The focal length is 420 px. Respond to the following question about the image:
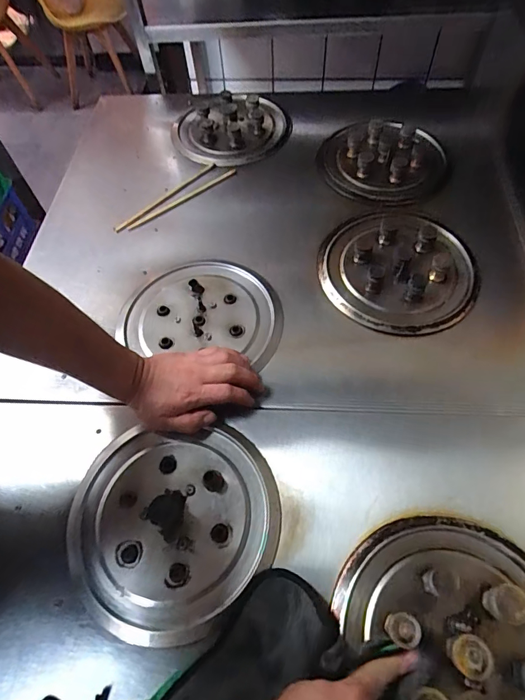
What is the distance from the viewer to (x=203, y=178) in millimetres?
749

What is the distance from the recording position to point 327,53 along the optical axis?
104.2 cm

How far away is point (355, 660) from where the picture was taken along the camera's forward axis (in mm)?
369

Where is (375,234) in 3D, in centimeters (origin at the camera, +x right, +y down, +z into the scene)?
(17.2, -17.6, 64.6)

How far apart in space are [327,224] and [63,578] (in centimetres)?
59.6

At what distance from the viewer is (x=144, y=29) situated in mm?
826

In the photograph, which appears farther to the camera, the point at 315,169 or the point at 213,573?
the point at 315,169

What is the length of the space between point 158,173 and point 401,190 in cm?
43.0

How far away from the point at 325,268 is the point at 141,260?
28.3cm

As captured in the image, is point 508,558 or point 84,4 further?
point 84,4

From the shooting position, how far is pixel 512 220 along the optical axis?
2.304 feet

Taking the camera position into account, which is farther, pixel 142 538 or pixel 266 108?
pixel 266 108

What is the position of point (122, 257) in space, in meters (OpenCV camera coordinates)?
(-0.219, -0.144, 0.661)

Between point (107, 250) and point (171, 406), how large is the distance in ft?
1.09

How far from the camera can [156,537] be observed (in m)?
0.44

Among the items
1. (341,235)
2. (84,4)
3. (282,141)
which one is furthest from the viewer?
(84,4)

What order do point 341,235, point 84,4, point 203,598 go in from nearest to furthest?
point 203,598, point 341,235, point 84,4

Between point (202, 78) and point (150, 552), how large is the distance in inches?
53.52

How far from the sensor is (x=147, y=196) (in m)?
0.73

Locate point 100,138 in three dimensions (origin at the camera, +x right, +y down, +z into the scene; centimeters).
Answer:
(-31.3, -40.9, 82.0)

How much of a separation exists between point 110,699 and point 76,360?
317 mm

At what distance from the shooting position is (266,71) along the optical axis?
1.26 meters

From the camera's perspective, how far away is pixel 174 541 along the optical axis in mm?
439
